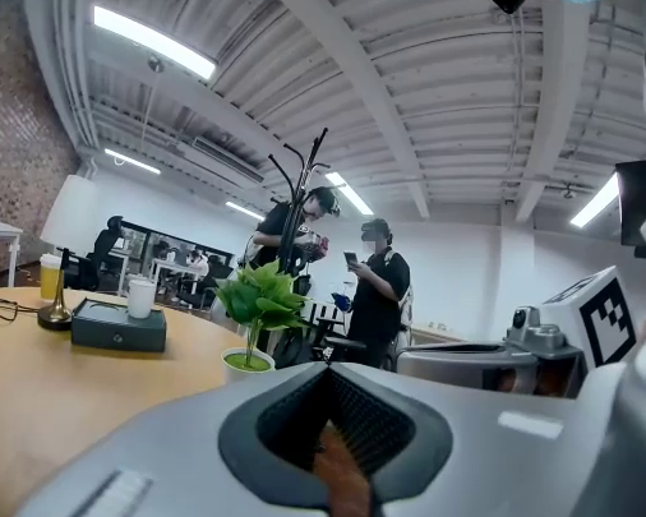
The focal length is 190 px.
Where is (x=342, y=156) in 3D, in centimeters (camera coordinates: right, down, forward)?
(29.5, -154.3, 274.5)

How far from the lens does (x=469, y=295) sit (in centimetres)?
266.6

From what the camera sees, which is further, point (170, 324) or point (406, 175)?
point (406, 175)

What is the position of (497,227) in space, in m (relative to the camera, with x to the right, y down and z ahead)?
(2.914, -0.553, 2.598)

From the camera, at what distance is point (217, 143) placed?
280.4 cm

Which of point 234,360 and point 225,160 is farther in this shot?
point 225,160

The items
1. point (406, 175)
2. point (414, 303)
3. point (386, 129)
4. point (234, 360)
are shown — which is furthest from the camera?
point (414, 303)

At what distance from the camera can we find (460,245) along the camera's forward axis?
2909 millimetres

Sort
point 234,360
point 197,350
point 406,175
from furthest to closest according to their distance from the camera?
point 406,175, point 197,350, point 234,360

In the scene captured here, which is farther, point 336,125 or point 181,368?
point 336,125

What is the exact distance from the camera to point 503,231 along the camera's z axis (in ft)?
7.957

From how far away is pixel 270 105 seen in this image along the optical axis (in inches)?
77.82

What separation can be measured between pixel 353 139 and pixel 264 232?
199.1cm

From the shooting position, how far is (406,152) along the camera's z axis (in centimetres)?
198.1

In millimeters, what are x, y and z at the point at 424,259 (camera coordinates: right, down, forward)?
(1791, 9, 3198)

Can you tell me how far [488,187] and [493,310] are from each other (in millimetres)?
1913

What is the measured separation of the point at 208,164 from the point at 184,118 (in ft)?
2.799

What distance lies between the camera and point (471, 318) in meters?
2.550

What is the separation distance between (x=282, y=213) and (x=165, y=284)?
3942mm

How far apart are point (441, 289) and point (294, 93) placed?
3.458m

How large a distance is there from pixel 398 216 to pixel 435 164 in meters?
1.384

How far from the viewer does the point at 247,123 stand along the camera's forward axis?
2.147 meters

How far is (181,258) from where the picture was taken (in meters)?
3.153
